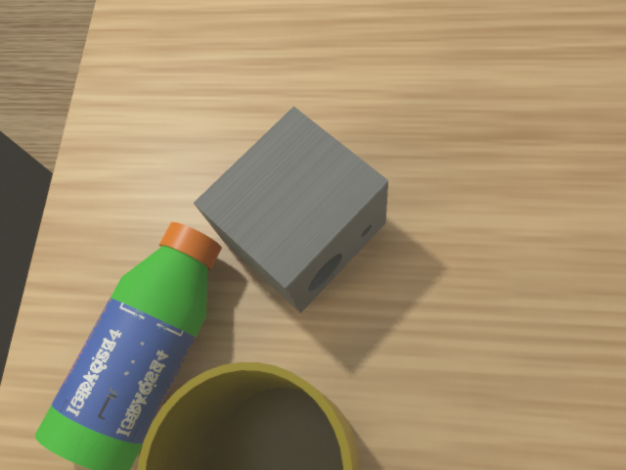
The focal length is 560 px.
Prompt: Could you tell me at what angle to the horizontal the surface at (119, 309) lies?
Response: 18°.

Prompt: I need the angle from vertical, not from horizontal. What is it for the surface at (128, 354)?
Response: 71°.

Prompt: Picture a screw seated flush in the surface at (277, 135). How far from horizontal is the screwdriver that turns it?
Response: 90°.

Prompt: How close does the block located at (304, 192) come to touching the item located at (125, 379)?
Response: 0.4 cm.

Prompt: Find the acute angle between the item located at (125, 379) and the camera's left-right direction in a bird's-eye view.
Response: 66°.

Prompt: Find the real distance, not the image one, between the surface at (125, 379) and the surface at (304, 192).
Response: 11.9 cm.

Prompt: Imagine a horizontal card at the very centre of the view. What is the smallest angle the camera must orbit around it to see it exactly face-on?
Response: 20°.

